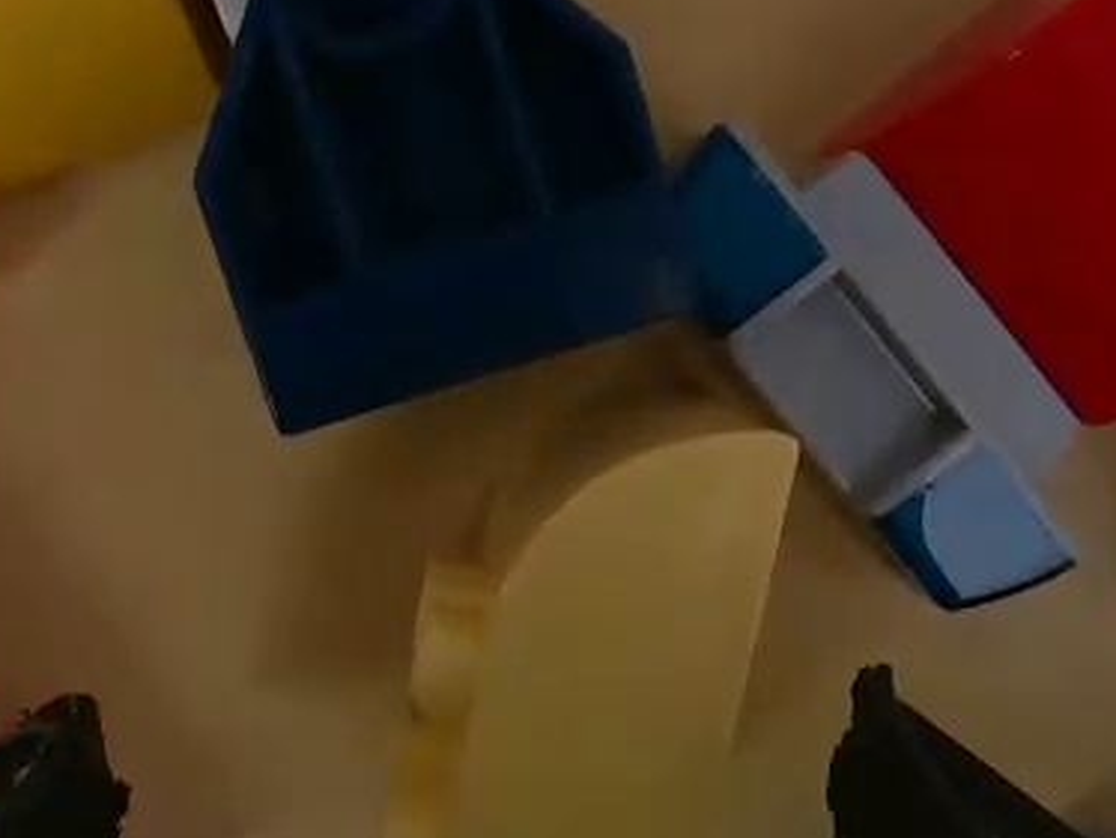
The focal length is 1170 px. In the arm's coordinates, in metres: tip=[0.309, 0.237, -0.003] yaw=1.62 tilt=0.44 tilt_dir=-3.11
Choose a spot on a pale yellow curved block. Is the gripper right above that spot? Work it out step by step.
Pale yellow curved block: pixel (604, 738)
Where the gripper would land: (467, 767)
Offset right in the image ≈ 0.010 m
Offset up in the image ≈ 0.006 m
Image right, in the arm's axes = (cos(yaw), sin(yaw)) = (cos(1.62), sin(1.62)) = (-0.049, 0.999)
Image up, in the arm's axes = (-sin(yaw), cos(yaw)) = (-0.999, -0.049)
Move = offset right * image right + offset up * image up = 0.010 * (-0.049, 0.999) + 0.006 * (-0.999, -0.049) = (-0.006, 0.010) m
New position = tip + move = (0.309, 0.237) + (-0.006, 0.010) = (0.303, 0.247) m
Length of the move = sqrt((-0.006)^2 + 0.010^2) = 0.012 m
Lined up (within 0.02 m)? 0.012 < 0.02, so yes
